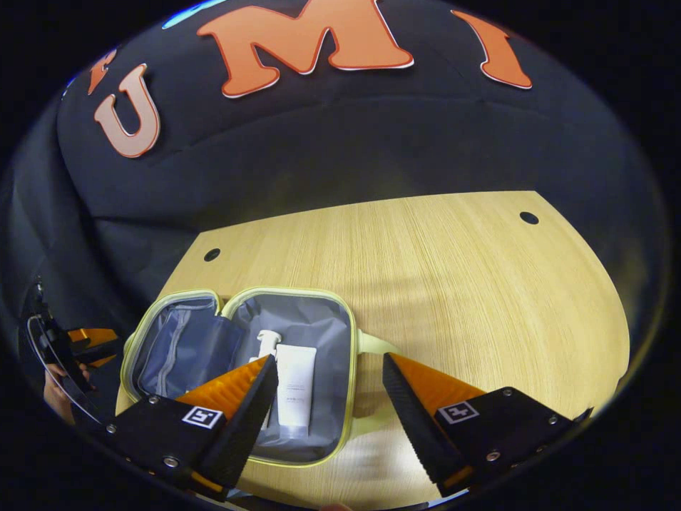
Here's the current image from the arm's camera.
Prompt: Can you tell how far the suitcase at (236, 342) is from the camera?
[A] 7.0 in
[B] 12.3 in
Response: B

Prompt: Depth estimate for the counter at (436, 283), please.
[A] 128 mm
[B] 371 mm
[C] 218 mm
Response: B

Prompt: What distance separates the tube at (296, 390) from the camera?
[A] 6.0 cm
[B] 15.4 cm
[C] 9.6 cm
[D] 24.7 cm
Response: D

